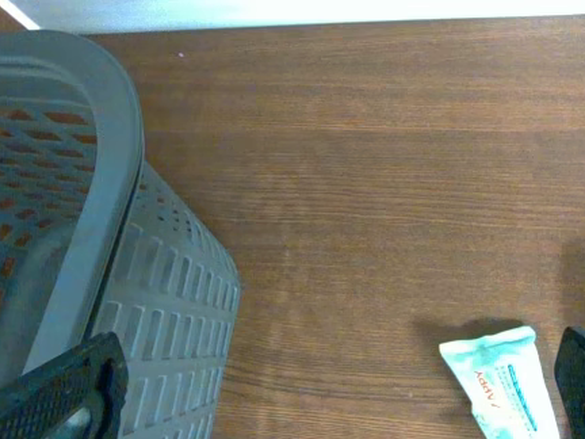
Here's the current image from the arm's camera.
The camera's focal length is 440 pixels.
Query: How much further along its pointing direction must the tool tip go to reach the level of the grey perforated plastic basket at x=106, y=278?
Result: Something like 6.5 centimetres.
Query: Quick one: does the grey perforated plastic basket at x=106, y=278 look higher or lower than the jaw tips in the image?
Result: The grey perforated plastic basket at x=106, y=278 is higher in the image.
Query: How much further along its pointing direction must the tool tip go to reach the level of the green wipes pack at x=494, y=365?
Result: Something like 19.3 centimetres.
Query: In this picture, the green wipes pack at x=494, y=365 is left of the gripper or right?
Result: Right, as far as I can tell.
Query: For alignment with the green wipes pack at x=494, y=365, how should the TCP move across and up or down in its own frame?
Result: Aligning the claw with the green wipes pack at x=494, y=365 in the gripper frame takes 12.3 centimetres right and 20.9 centimetres down.
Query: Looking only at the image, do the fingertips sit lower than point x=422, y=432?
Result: No.
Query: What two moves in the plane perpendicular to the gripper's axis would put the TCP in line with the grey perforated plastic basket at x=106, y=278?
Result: It's 9.0 centimetres left and 2.8 centimetres down in the gripper's frame.
